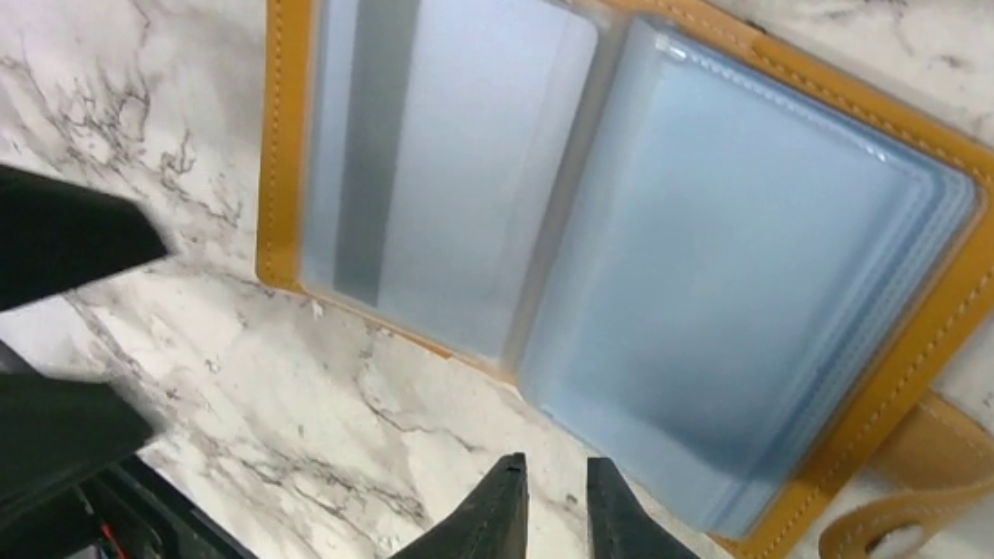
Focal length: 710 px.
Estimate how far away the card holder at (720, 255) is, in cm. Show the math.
Physical span ≈ 15.3 cm
Opposite edges: (270, 40), (926, 389)
Span in the image = sqrt((926 - 270)^2 + (389 - 40)^2) = 743 px
Distance from the camera = focal length * physical span / span in the image = 710 * 15.3 / 743 = 14.6 cm
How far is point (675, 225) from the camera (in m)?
0.139
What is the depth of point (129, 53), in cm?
24.7
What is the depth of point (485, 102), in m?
0.144
